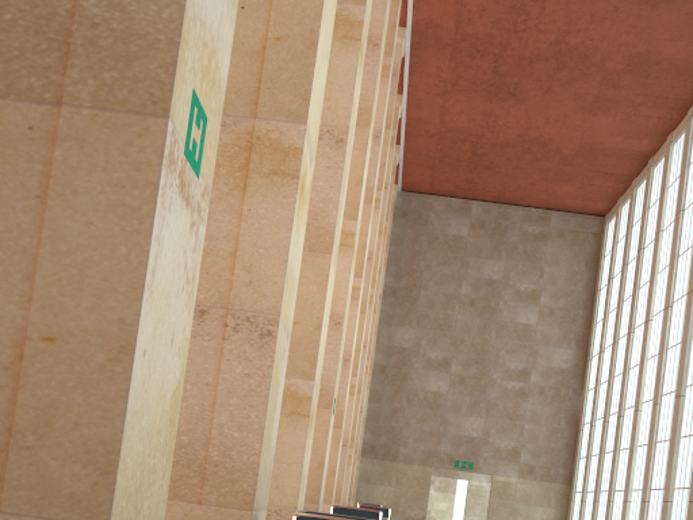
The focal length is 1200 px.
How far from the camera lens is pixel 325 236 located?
19556 millimetres

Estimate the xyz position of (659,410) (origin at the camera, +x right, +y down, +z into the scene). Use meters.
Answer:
(11.12, 5.32, 42.04)

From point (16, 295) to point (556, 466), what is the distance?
54957mm

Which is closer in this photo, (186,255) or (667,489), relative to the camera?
(186,255)

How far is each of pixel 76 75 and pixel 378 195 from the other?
33930mm

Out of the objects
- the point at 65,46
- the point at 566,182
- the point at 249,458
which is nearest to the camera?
the point at 65,46

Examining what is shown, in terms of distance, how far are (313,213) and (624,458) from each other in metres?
31.1

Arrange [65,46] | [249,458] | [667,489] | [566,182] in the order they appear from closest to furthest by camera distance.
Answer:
[65,46], [249,458], [667,489], [566,182]

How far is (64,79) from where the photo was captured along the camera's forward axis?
6.26 m

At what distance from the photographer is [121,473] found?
5.91 m

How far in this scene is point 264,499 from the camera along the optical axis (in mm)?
13271

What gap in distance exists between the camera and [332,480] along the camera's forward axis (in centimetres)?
3177

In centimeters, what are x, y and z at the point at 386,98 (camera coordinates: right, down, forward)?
(110, -438, 3379)

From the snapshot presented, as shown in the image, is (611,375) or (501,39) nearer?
(501,39)

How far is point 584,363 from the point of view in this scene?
196 feet

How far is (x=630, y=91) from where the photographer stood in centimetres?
4383

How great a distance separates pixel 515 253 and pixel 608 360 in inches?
350

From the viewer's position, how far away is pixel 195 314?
500 inches

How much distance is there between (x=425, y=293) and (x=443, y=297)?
2.98ft

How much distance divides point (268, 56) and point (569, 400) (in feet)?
159

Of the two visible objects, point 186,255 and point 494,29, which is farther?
point 494,29

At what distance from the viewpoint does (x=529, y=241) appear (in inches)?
2401

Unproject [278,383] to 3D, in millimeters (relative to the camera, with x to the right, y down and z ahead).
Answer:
(-759, 1372, 13252)
